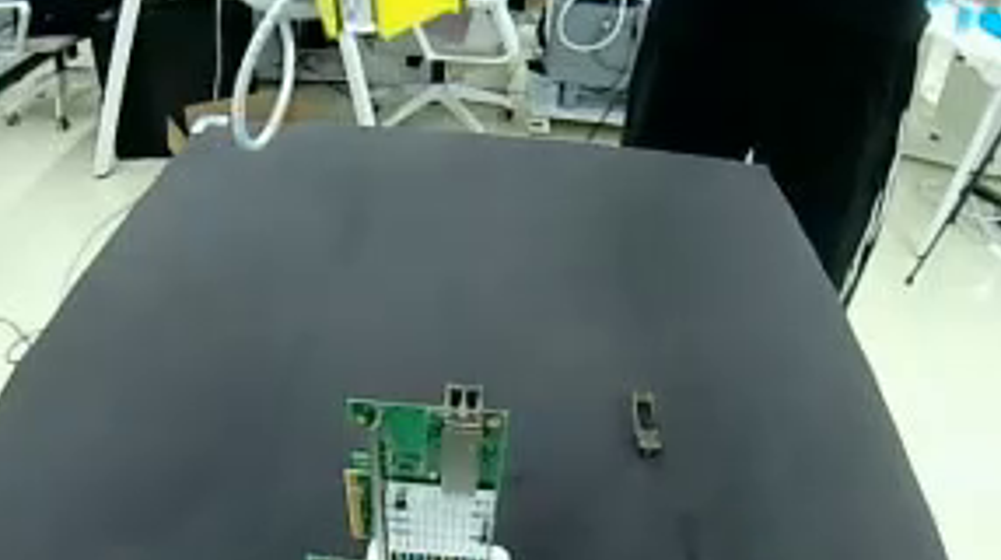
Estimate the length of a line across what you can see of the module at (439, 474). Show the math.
Physical size ≈ 6.9 cm
Edges: (348, 474), (505, 474)
Size in the image = 505 − 348 = 157 px
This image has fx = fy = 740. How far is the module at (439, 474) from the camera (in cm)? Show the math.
Distance from the camera = focal length × physical size ÷ size in the image = 740 × 6.9 ÷ 157 = 32.5 cm
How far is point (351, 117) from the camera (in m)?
2.556
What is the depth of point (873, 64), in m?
0.821
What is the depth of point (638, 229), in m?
0.676
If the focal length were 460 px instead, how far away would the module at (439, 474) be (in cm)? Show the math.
Distance from the camera = focal length × physical size ÷ size in the image = 460 × 6.9 ÷ 157 = 20.2 cm
